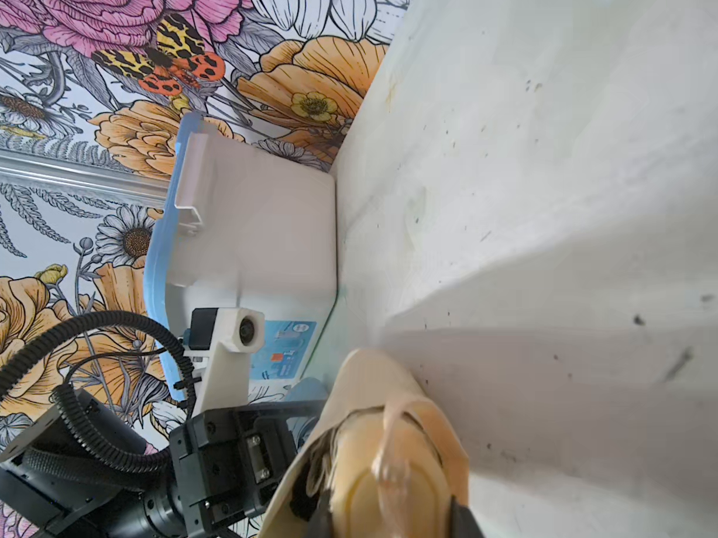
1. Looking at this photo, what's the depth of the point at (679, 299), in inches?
3.7 in.
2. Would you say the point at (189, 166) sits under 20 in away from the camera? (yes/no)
Yes.
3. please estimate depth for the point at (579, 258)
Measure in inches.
5.0 in.
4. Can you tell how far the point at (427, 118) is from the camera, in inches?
10.9 in.
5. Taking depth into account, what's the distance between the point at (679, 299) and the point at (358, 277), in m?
0.316 m.
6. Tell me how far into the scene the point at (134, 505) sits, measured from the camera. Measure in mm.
286 mm.
